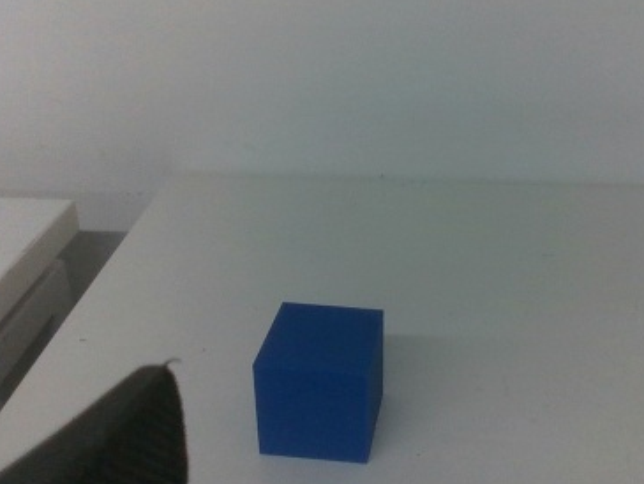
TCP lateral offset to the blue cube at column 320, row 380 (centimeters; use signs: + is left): 3.9
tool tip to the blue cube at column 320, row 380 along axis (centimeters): 19.2
